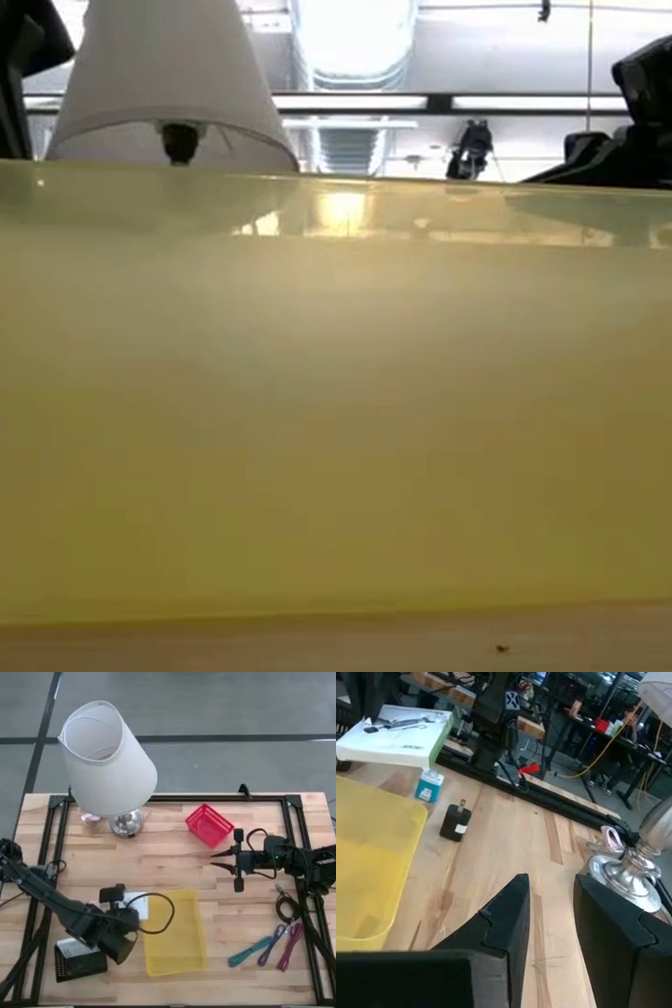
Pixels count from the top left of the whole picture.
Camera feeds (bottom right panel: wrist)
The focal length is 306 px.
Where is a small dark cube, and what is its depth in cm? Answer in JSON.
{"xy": [454, 820], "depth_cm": 40.2}
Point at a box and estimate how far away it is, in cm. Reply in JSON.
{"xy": [384, 729], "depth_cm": 29.6}
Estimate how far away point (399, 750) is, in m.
0.272
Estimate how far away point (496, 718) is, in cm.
55.5
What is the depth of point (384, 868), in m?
0.322
